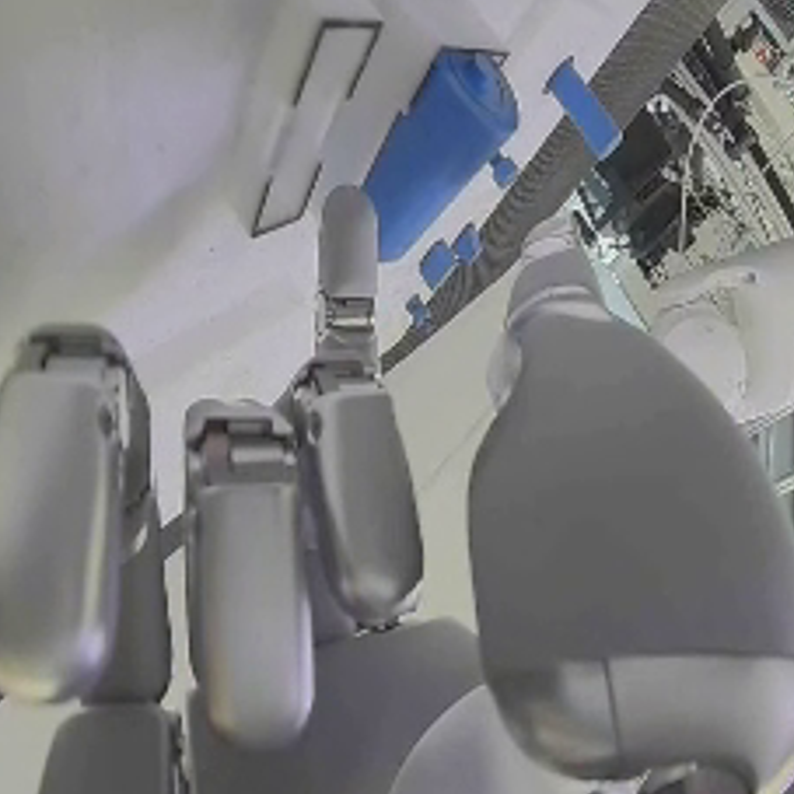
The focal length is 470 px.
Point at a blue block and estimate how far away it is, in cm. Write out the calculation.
Location: (438, 152)
Endpoints: (391, 128), (471, 178)
Span in the image = √((471 - 391)² + (178 - 128)²) = 94 px
Actual span ≈ 2.5 cm
Depth = focal length × actual span / span in the image = 470 × 2.5 / 94 = 12.5 cm
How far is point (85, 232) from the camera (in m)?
0.090
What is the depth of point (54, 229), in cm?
8.1
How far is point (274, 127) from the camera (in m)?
0.102
